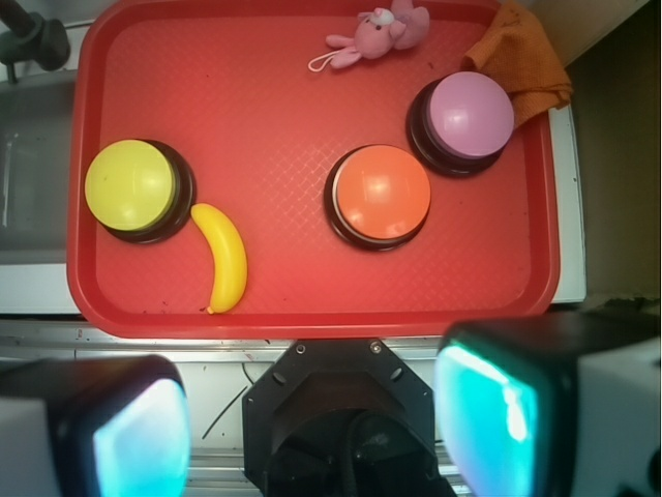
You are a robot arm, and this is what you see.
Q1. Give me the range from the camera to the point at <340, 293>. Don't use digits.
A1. two hundred ninety millimetres

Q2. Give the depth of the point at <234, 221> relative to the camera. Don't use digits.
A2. two hundred ninety-two millimetres

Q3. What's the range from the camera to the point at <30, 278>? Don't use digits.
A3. two hundred ninety-two millimetres

